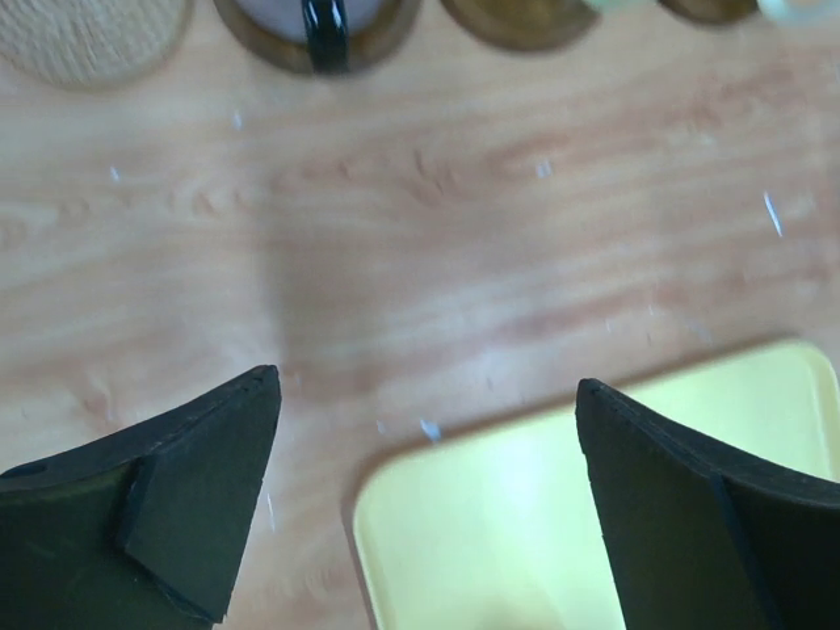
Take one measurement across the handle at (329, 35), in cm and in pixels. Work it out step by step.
Actual span ≈ 1.9 cm
Edge pixels: (307, 38), (346, 33)
Span in pixels = √((346 - 307)² + (38 - 33)²) = 39 px
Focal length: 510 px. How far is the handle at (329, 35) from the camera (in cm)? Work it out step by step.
Depth = focal length · actual span / span in pixels = 510 · 1.9 / 39 = 24.8 cm
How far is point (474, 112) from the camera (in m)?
0.281
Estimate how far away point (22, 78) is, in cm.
23.9
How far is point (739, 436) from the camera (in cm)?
31.7
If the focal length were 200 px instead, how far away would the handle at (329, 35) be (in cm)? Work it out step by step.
Depth = focal length · actual span / span in pixels = 200 · 1.9 / 39 = 9.7 cm
